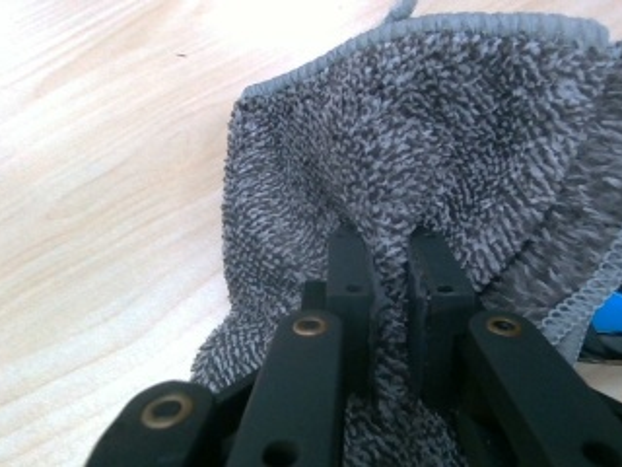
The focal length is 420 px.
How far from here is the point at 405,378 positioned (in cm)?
8.7

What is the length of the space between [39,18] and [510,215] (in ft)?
0.775

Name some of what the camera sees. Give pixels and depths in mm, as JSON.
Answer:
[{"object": "grey cloth", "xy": [436, 146], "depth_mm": 95}]

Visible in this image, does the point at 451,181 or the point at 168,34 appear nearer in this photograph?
the point at 451,181

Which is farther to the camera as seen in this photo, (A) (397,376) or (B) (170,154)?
(B) (170,154)

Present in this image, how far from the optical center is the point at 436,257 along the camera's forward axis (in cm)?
8.5

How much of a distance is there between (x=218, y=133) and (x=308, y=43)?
0.189 ft

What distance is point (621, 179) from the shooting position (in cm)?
8.0

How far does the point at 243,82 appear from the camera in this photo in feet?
0.612

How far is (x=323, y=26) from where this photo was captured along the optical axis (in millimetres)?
191

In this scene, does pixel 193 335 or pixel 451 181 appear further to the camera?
pixel 193 335

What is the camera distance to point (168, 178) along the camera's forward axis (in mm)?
176

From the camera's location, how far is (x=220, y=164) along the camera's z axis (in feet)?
0.574

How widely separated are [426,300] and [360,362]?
0.056ft

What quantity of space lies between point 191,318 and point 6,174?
0.106 metres

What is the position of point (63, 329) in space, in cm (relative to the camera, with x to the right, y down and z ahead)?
(-9.1, 3.5, 16.1)

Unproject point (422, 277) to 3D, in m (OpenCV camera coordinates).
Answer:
(0.021, 0.008, 0.079)

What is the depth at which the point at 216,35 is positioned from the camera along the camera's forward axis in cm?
19.7
